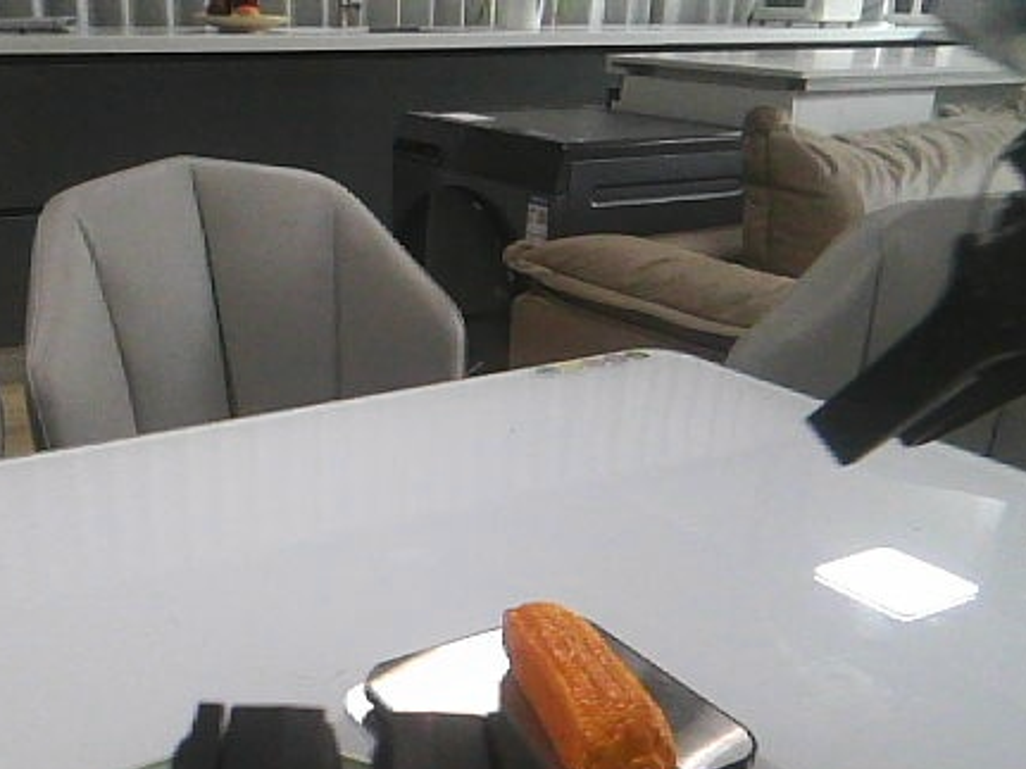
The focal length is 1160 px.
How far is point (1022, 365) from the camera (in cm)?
39.1
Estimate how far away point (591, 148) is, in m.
2.039
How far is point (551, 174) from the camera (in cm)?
205.4
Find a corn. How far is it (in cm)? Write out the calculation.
Pixel: (605, 727)
Edge pixels: (541, 723), (633, 674)
Apparent size = √((633 − 541)² + (723 − 674)²) = 104 px
Actual size ≈ 4.4 cm
Distance from the camera = focal length × actual size / apparent size = 1160 × 4.4 / 104 = 49.1 cm
